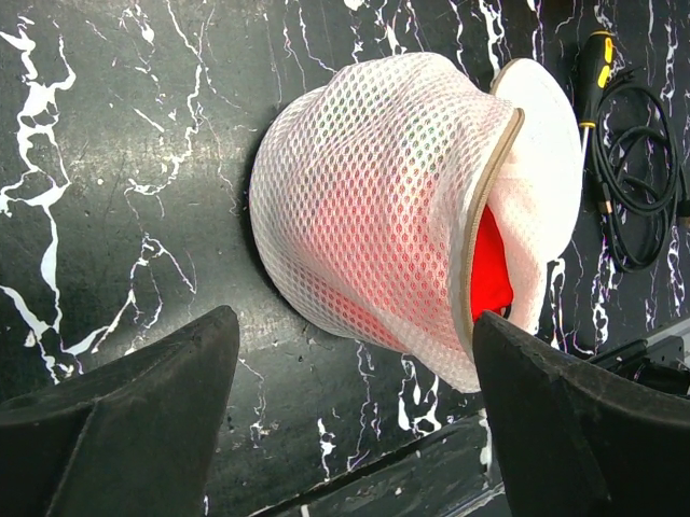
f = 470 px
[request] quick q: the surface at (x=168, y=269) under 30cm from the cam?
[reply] Yes.
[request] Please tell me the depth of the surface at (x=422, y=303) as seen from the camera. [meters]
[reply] ~0.201m.
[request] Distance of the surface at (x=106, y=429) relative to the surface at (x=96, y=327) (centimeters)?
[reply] ~18.9cm.
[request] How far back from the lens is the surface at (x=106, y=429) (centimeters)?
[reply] ~7.4cm.
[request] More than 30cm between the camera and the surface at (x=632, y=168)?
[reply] Yes.
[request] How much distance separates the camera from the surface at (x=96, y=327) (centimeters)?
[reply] ~24.0cm.
